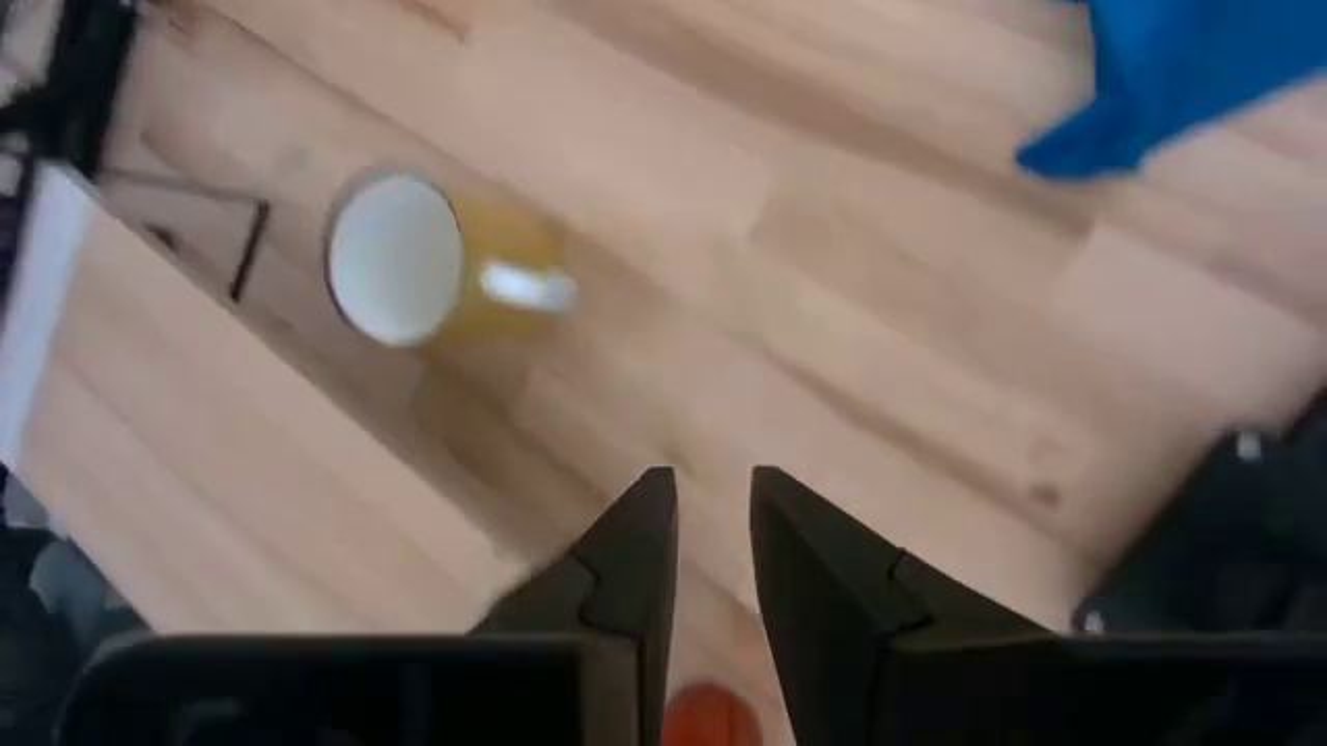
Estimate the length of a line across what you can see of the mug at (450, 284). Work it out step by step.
Actual size ≈ 7.1 cm
Edge pixels: (450, 197), (450, 338)
Apparent size = 338 - 197 = 141 px
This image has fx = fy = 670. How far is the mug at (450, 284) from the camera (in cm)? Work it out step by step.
Depth = focal length · actual size / apparent size = 670 · 7.1 / 141 = 33.7 cm
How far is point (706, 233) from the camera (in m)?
0.407
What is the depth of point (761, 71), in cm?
38.9
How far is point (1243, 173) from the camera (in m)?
0.310
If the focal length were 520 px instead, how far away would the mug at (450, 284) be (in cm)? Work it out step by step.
Depth = focal length · actual size / apparent size = 520 · 7.1 / 141 = 26.2 cm
